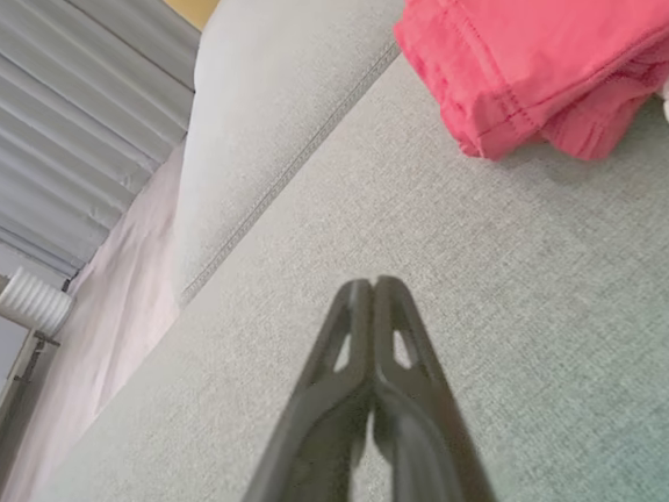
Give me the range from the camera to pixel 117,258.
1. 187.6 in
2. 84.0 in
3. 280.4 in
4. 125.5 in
4. 125.5 in
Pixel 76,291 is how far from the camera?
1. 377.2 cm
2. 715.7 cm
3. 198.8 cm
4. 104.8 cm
1. 377.2 cm
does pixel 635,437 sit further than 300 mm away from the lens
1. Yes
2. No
2. No
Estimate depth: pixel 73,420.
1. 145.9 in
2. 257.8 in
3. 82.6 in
3. 82.6 in
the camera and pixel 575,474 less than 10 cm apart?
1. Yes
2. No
2. No
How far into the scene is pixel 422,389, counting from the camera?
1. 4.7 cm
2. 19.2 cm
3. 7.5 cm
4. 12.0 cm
3. 7.5 cm
